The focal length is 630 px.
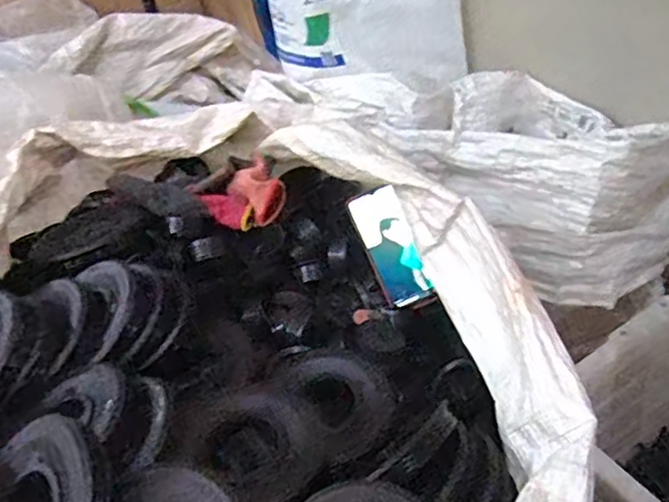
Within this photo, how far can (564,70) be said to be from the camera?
4.102 feet

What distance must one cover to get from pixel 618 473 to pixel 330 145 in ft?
1.634

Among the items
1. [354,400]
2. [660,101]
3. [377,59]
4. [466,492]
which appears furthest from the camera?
[377,59]

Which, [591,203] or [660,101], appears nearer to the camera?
[591,203]

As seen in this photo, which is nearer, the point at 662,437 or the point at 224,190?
the point at 224,190

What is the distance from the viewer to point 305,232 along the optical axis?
811 mm

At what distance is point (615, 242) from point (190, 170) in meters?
0.607

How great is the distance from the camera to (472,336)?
2.075ft

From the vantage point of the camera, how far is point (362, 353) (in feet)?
2.291

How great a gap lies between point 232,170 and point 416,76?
0.596m

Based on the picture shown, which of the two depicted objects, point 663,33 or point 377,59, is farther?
point 377,59

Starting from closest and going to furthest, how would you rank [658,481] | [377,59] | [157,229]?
[157,229] → [658,481] → [377,59]

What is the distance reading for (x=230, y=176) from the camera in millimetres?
828

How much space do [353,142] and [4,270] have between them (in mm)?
411

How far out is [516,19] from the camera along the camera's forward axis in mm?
1281

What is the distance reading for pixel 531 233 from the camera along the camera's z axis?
0.863 metres

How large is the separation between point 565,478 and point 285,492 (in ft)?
0.699

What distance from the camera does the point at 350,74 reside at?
123.7 centimetres

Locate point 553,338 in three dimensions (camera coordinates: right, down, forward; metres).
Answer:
(0.188, 0.075, 0.526)

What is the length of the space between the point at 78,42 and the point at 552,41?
1.068m

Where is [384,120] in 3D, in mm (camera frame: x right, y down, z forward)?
(98, -254, 1217)

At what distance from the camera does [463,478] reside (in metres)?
0.501

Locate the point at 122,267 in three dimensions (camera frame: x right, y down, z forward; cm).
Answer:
(-22.0, 1.7, 67.9)
